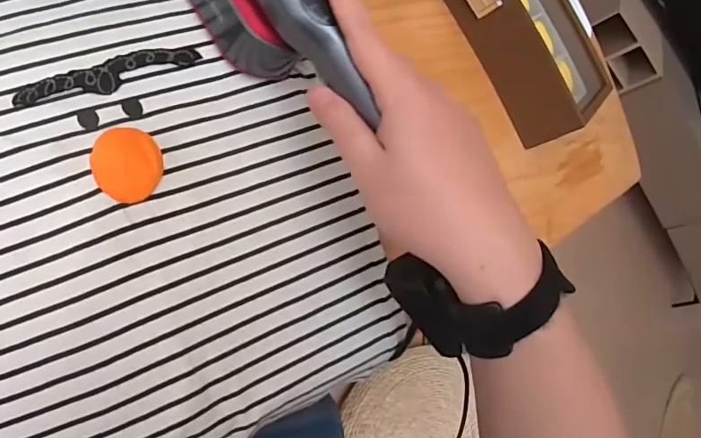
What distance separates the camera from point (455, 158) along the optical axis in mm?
268

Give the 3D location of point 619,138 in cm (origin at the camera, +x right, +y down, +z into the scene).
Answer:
(37.2, -10.0, 67.4)

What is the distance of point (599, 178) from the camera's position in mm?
633

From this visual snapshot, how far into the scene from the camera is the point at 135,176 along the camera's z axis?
287mm

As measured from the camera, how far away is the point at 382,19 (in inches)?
18.29

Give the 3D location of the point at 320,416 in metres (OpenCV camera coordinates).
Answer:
(-0.021, 0.190, 0.509)

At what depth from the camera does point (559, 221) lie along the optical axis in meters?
0.560

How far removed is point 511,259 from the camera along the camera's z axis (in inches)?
10.46

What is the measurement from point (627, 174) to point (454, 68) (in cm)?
36.5

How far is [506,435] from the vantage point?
31.9 cm

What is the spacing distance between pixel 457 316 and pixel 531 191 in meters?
0.276

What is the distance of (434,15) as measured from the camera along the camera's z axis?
1.618ft

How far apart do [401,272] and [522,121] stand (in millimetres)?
277

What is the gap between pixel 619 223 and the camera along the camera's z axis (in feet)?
5.319

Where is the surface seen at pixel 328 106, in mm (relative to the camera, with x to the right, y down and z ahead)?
(-11, -61, 298)
